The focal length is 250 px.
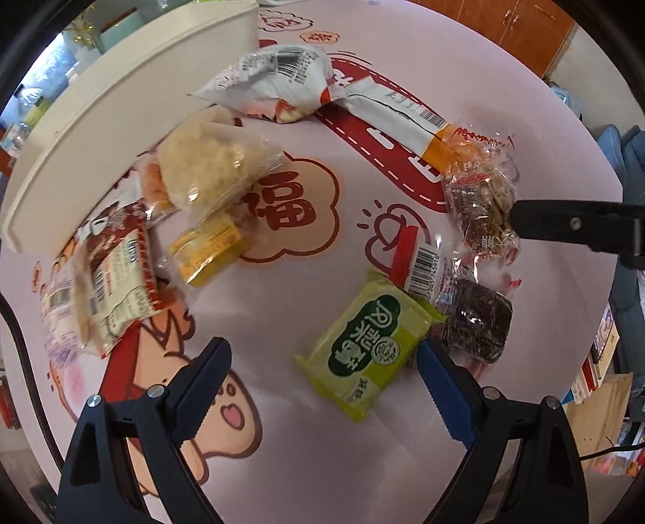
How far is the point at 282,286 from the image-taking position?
136mm

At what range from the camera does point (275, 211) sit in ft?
0.483

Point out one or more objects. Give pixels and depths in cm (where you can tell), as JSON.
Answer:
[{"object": "white bag", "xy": [274, 81], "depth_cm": 12.7}, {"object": "red-and-white pack", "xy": [121, 278], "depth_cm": 12.1}, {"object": "white bin", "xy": [121, 101]}, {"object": "pink tabletop", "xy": [464, 73]}, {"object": "green pack", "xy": [371, 343], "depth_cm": 11.1}, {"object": "long white-and-orange pack", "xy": [407, 117], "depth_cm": 14.1}]

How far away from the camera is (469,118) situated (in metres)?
0.170

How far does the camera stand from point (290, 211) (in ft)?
0.482

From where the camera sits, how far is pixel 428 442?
0.367 feet

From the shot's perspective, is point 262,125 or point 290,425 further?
point 262,125

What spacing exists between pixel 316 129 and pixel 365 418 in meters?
0.195

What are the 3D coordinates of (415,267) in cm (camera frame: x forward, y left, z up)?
(13.6, -5.5, 0.3)

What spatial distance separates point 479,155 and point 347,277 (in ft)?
0.377

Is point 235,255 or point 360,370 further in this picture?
point 235,255

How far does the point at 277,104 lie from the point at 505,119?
9.39 inches

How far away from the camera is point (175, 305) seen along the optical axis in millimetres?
135

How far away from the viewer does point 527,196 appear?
0.149 meters

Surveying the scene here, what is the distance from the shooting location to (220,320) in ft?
0.434

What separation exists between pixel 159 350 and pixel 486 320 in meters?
0.194

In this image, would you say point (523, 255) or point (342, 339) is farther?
point (523, 255)

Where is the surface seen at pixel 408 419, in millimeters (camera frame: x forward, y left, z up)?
(117, -50, -83)
